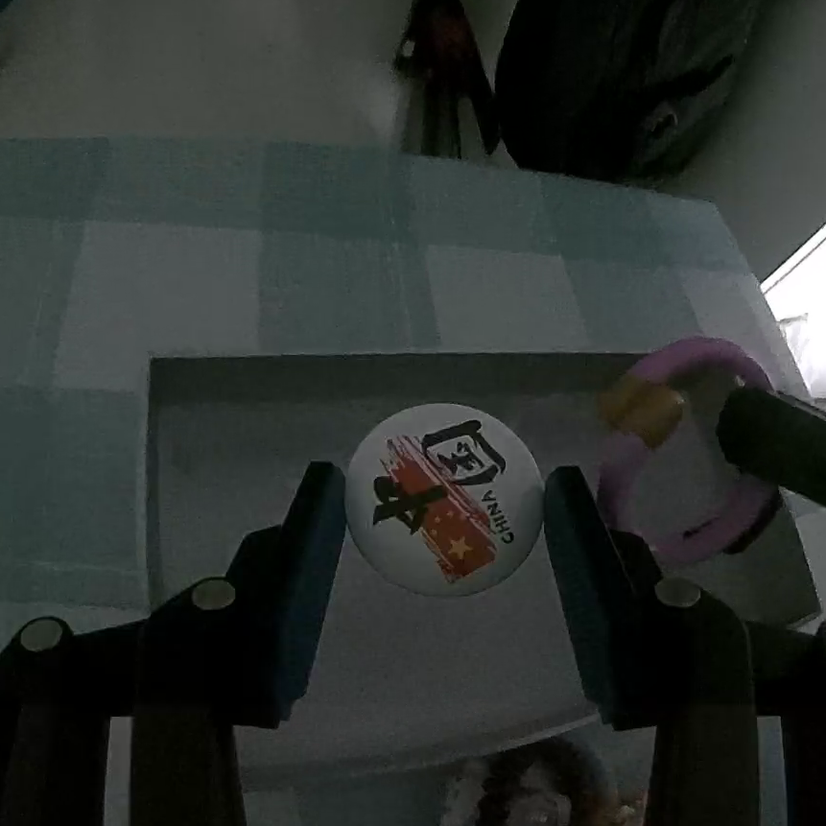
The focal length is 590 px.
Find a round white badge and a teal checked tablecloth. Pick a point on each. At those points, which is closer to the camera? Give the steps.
Round white badge: pixel (446, 507), depth ≈ 10.9 cm
Teal checked tablecloth: pixel (59, 308), depth ≈ 17.2 cm
Compare the depths: 10.9 < 17.2
Closer: round white badge
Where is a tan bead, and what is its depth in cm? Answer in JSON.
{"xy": [641, 407], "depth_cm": 11.0}
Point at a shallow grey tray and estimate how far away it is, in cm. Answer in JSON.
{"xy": [250, 451], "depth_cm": 16.1}
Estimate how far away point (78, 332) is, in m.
0.170
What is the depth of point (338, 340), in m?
0.205
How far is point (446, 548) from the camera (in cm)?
10.6
